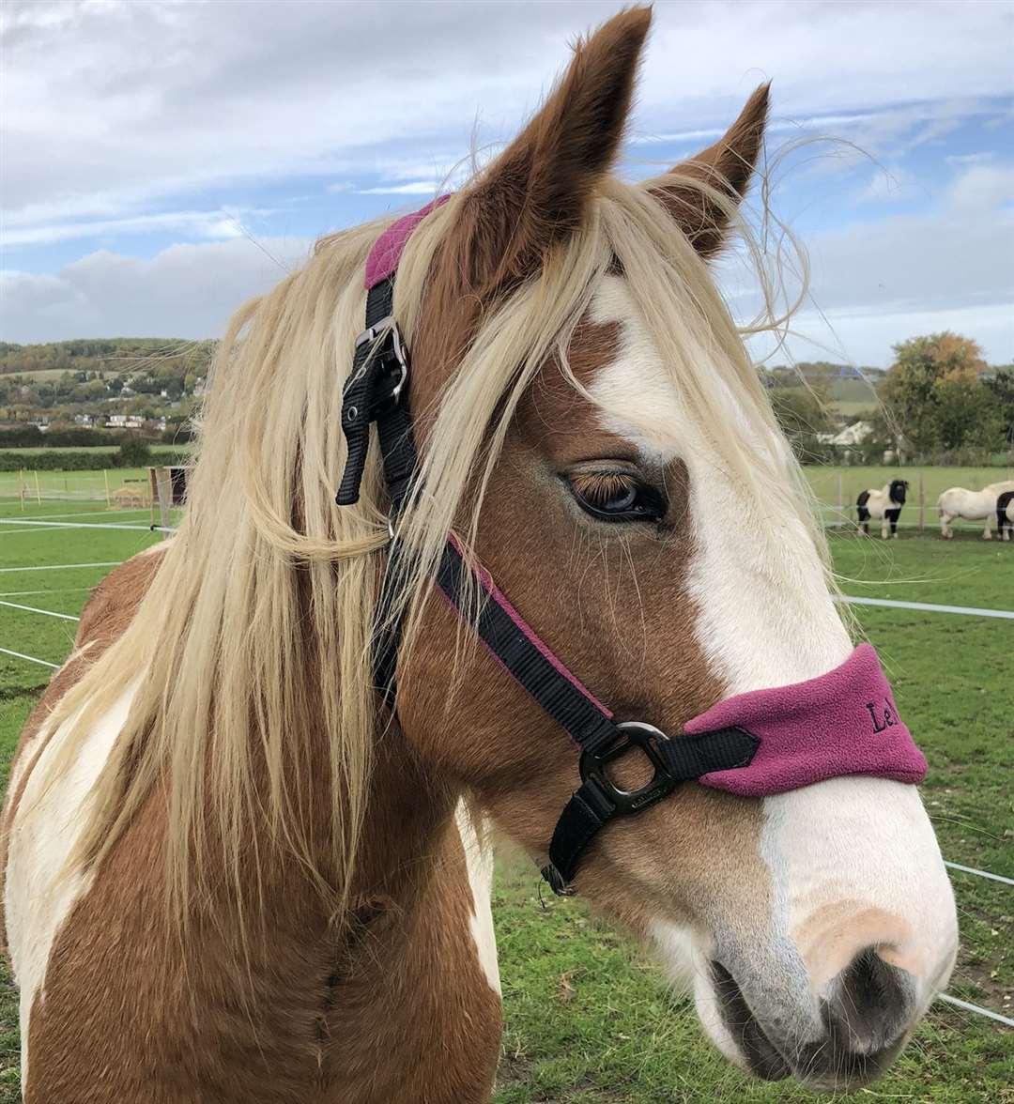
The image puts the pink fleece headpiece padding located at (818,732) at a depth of 884 mm.
